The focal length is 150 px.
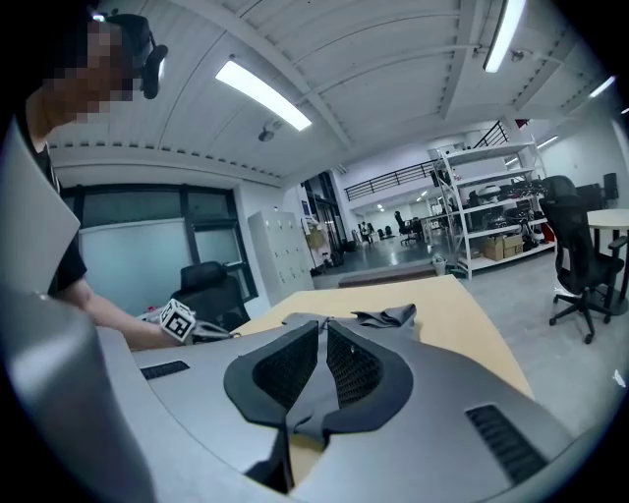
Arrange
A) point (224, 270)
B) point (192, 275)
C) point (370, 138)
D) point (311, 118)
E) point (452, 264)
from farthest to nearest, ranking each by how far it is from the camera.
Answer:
point (370, 138), point (452, 264), point (311, 118), point (224, 270), point (192, 275)

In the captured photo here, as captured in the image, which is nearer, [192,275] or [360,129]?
[192,275]

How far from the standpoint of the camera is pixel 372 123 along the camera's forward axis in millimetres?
2023

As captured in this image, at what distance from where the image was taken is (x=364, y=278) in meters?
2.702

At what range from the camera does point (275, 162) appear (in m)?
2.638

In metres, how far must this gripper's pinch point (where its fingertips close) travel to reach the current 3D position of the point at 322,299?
0.760

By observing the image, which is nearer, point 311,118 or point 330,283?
point 311,118

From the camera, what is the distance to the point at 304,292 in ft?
3.430

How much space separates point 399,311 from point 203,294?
1.149 m

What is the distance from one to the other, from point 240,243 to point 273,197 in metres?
1.310

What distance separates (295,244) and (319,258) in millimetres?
1607

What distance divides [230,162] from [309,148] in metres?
1.464

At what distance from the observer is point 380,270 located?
2.764m

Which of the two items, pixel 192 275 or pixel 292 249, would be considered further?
pixel 292 249

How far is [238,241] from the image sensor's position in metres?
2.572

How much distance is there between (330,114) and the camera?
154.5 centimetres

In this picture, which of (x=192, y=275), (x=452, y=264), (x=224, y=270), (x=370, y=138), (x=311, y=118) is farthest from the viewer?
(x=370, y=138)

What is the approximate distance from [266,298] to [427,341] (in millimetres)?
2693

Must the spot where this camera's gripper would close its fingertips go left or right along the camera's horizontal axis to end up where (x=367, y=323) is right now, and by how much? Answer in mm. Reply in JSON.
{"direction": "right", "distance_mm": 139}

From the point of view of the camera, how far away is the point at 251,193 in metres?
2.648

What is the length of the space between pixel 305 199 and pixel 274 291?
9.811 feet

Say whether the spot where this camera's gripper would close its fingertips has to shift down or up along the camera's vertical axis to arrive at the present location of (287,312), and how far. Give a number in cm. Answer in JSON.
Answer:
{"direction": "down", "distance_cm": 27.0}

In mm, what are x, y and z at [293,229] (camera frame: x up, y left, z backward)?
(458, 590, -2863)

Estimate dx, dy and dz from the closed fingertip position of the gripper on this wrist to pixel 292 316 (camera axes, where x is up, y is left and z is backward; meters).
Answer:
(-0.207, 0.118, -0.459)

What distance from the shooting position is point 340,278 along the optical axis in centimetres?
310.7

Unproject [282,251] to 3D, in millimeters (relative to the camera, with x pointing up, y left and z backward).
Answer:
(11, 698, -2486)

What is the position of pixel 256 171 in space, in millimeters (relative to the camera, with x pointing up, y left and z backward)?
(1684, 1395, -2696)
